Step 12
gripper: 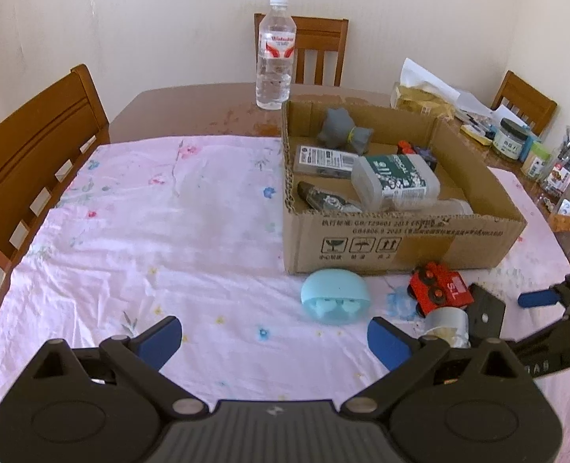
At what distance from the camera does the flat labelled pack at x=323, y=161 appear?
35.6 cm
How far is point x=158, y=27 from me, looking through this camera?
97.9 cm
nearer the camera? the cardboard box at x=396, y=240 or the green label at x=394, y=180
the cardboard box
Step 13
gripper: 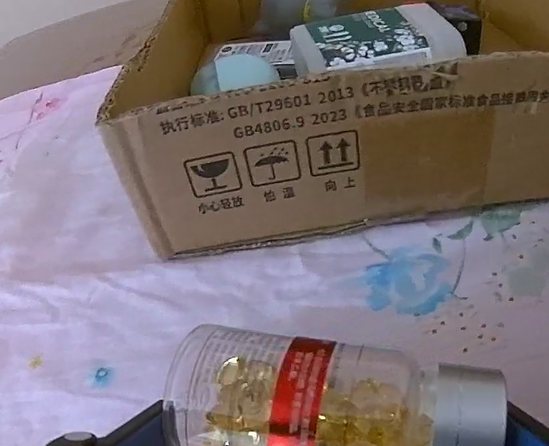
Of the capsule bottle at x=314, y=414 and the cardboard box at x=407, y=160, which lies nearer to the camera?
the capsule bottle
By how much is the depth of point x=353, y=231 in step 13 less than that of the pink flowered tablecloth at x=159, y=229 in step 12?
6.8 cm
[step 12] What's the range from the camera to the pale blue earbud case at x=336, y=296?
23.1 cm
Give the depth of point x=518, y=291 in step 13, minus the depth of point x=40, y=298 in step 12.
-3.4 cm
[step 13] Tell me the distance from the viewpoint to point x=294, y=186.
20.5 cm
